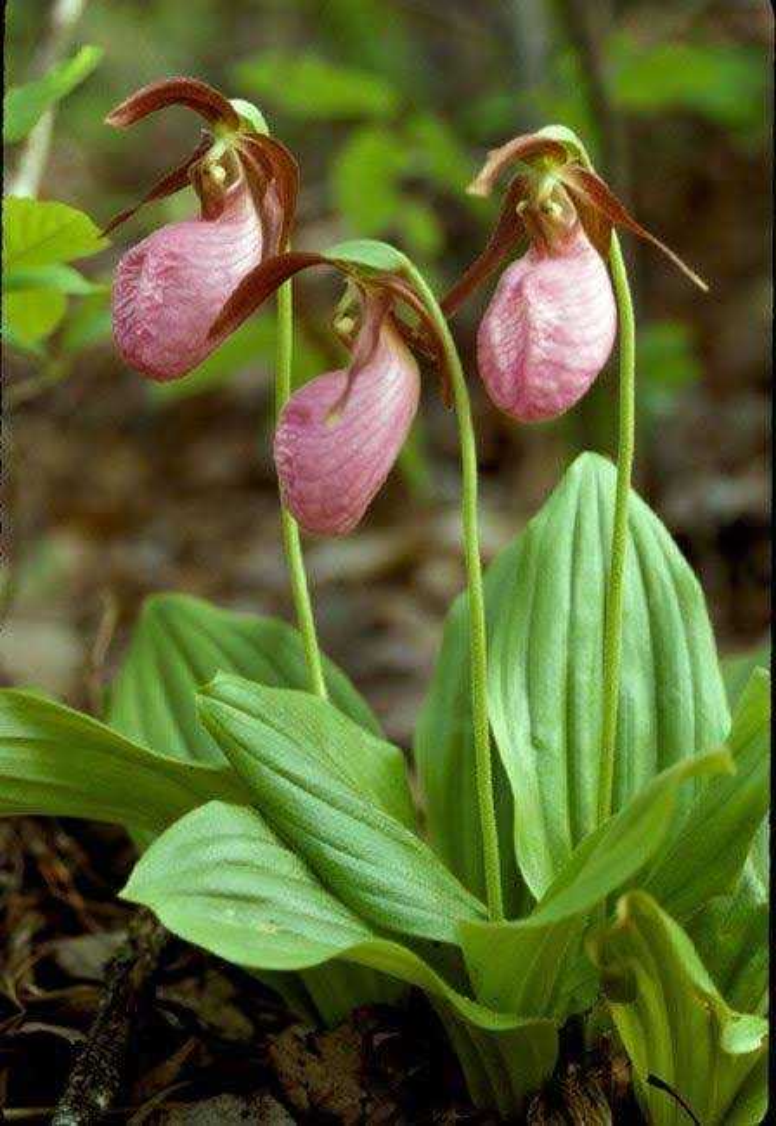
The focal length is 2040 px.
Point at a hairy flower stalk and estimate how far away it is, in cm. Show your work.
Position in the image: (562, 331)
Edge pixels: (536, 134), (608, 815)
Size in pixels = √((608 - 536)² + (815 - 134)²) = 685 px
Physical size ≈ 16.5 cm
Distance = focal length · physical size / size in pixels = 2040 · 16.5 / 685 = 49.1 cm
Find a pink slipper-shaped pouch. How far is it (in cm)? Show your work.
Position in the image: (345, 437)
Edge pixels: (298, 522), (400, 340)
Size in pixels = √((400 - 298)² + (522 - 340)²) = 209 px
Physical size ≈ 5.0 cm
Distance = focal length · physical size / size in pixels = 2040 · 5.0 / 209 = 48.8 cm
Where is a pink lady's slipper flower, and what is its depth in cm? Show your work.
Position in the image: (206, 241)
Edge pixels: (155, 376), (234, 106)
Size in pixels = √((234 - 155)² + (376 - 106)²) = 281 px
Physical size ≈ 7.0 cm
Distance = focal length · physical size / size in pixels = 2040 · 7.0 / 281 = 50.8 cm
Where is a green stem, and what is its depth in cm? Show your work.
Position in the image: (475, 605)
Edge pixels: (407, 262), (501, 917)
Size in pixels = √((501 - 407)² + (917 - 262)²) = 662 px
Physical size ≈ 16.8 cm
Distance = focal length · physical size / size in pixels = 2040 · 16.8 / 662 = 51.8 cm
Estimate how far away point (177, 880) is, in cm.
47.5
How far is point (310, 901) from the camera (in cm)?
50.1
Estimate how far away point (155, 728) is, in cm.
62.1
